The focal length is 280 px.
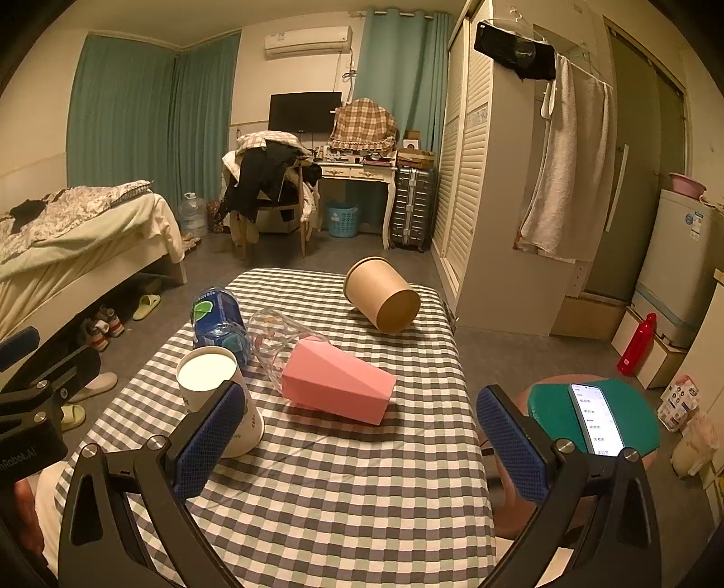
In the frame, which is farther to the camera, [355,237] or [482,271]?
[355,237]

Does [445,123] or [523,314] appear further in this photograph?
[445,123]

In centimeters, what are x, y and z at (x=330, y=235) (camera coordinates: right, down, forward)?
(-30.5, -65.2, 261.3)

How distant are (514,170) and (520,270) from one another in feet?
1.577

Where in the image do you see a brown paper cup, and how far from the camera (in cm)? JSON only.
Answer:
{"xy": [383, 300], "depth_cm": 36.0}

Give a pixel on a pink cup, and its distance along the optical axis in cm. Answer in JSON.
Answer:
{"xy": [337, 385], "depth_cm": 23.3}

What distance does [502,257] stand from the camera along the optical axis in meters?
1.179

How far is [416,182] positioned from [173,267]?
1934 millimetres

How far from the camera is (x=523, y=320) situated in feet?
4.342

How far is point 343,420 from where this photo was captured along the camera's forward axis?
257 mm

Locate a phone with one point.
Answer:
[597, 423]

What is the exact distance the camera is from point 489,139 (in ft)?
3.079

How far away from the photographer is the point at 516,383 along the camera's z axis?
3.380 ft

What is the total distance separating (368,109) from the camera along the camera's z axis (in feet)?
7.069

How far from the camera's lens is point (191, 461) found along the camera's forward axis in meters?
0.061

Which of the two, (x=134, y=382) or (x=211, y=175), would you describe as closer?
(x=134, y=382)

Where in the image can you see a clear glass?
(276, 341)

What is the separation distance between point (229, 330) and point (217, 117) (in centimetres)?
346.1

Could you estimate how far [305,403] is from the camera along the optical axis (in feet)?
0.814

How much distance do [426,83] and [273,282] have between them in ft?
8.749

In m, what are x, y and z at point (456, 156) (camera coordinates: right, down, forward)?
(0.649, -1.016, 1.650)
